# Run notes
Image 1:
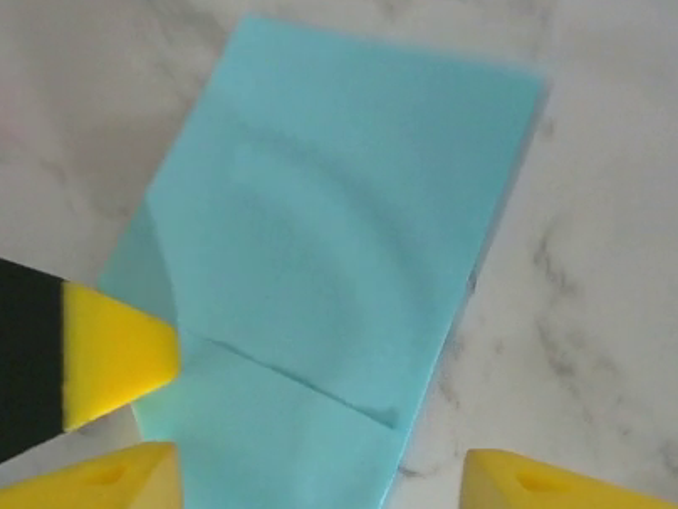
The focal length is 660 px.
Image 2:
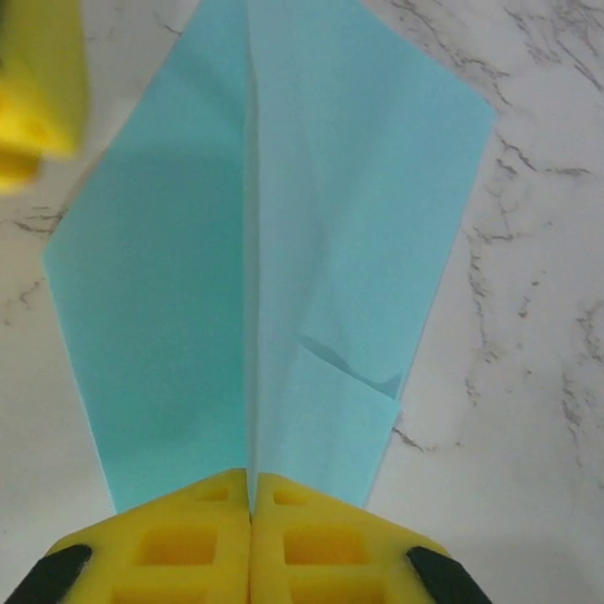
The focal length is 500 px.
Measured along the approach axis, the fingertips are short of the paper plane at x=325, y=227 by 62 mm.
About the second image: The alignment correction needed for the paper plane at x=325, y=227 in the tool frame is 19 mm right and 35 mm up.
